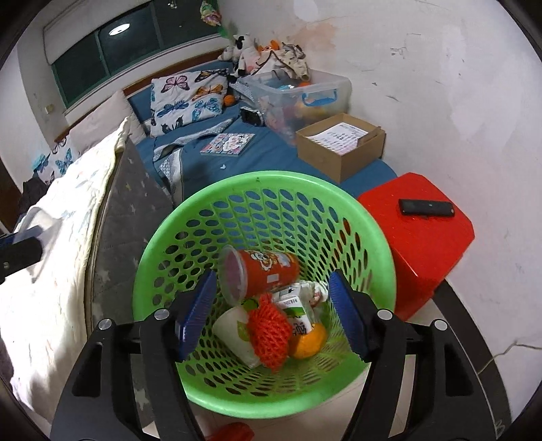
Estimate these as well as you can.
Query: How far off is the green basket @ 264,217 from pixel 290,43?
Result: 42.7 inches
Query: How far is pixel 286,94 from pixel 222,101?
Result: 33.2 inches
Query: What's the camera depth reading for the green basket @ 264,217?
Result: 12.2 inches
